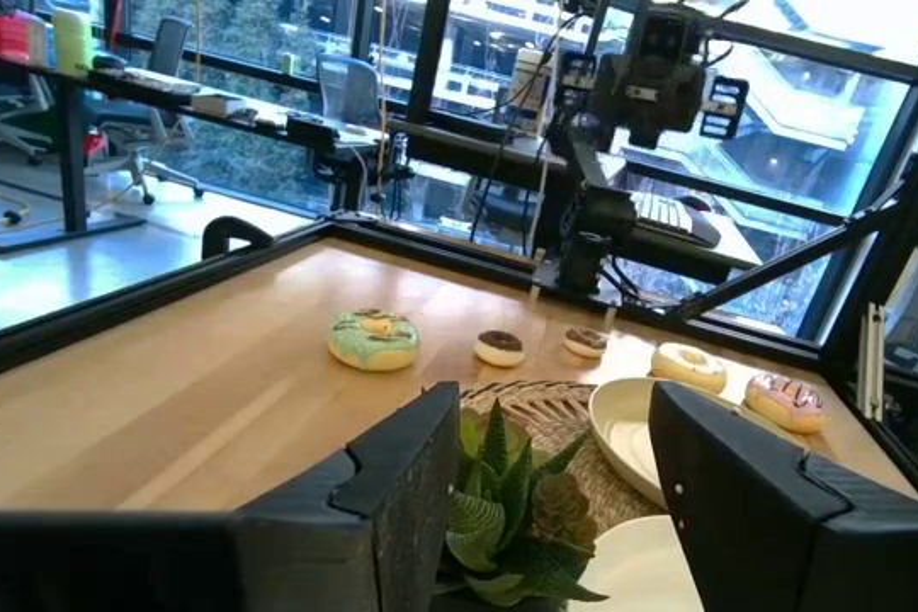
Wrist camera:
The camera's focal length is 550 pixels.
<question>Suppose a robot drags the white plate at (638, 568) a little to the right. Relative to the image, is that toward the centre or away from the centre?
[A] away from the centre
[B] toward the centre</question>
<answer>A</answer>
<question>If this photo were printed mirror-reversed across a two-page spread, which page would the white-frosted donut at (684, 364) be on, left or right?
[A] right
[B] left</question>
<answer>B</answer>
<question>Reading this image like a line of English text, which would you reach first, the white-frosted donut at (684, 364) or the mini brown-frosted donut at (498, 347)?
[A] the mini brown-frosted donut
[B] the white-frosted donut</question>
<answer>A</answer>
